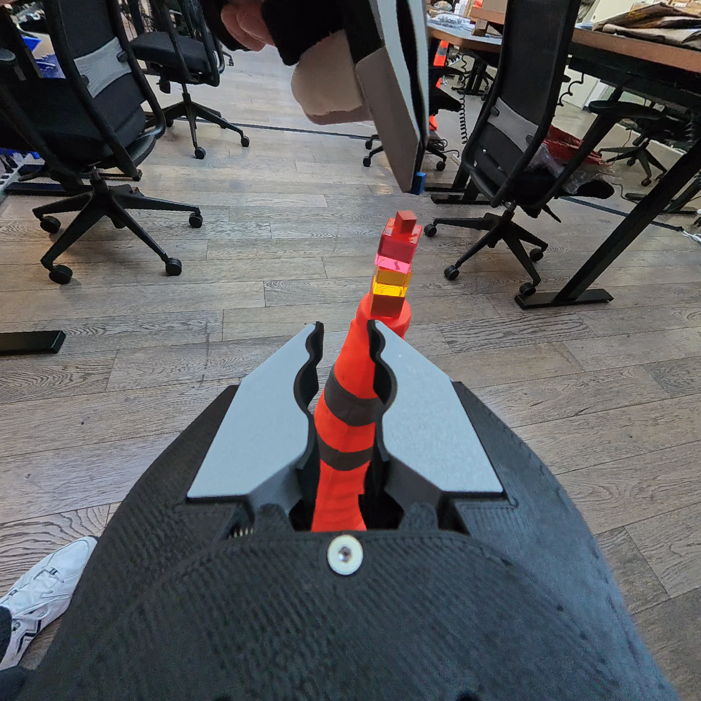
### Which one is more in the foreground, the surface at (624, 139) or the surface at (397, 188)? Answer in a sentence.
Of the surface at (624, 139) and the surface at (397, 188), the shallower in depth is the surface at (397, 188).

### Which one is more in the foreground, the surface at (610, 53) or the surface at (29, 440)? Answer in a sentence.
Of the surface at (610, 53) and the surface at (29, 440), the shallower in depth is the surface at (29, 440).

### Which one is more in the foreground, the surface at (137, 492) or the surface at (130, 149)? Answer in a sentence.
Of the surface at (137, 492) and the surface at (130, 149), the shallower in depth is the surface at (137, 492).

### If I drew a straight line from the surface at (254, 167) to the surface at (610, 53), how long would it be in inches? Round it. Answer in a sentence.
The actual distance between the surface at (254, 167) and the surface at (610, 53) is close to 73 inches.

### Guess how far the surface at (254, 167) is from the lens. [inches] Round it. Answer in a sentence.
The camera sees the surface at (254, 167) at a depth of 79 inches.

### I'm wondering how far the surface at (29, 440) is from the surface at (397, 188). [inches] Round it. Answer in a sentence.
The distance separating the surface at (397, 188) and the surface at (29, 440) is roughly 88 inches.

